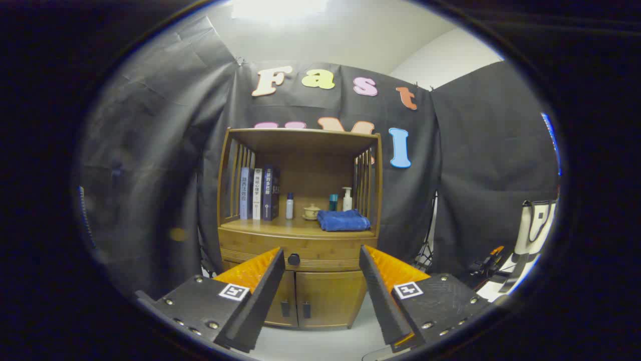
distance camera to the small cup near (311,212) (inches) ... 30
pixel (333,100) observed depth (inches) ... 38
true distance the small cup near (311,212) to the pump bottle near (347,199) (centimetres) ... 19
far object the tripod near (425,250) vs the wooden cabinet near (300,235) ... tripod
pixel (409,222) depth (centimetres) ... 102
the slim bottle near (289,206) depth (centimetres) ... 77
